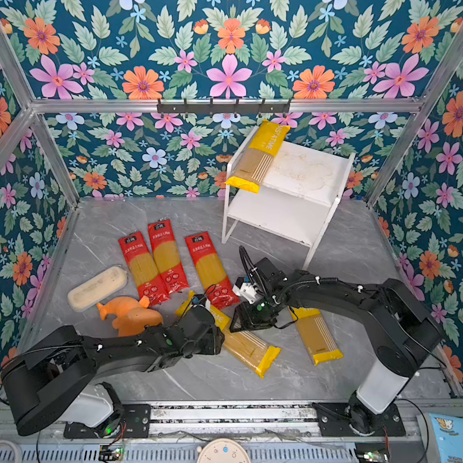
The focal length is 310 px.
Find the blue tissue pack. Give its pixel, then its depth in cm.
(461, 441), 68.2 cm
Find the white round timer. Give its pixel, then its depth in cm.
(224, 452), 69.6 cm
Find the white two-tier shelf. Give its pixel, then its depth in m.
(301, 187), 0.800 m
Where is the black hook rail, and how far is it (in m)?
(237, 108), 0.942 m
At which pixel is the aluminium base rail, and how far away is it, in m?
(195, 413), 0.770 m
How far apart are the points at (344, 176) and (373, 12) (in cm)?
40.5
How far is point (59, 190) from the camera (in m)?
1.184
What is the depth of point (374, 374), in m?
0.582
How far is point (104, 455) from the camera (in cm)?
74.0
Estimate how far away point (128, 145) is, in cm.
108.3
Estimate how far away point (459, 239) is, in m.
0.849
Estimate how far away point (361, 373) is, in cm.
83.6
